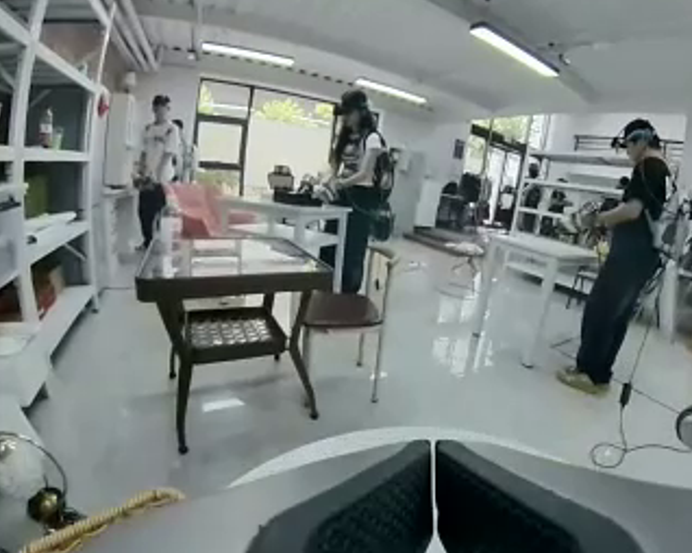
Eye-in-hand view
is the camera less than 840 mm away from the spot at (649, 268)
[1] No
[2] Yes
1
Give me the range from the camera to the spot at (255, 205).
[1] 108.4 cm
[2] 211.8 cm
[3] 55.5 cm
2
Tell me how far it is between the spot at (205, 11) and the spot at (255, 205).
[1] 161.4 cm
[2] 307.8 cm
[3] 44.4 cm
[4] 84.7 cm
2
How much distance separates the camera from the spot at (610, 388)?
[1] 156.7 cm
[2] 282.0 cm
1
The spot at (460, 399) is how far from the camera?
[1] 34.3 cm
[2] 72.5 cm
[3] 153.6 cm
3
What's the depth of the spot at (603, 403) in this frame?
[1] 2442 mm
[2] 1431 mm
2
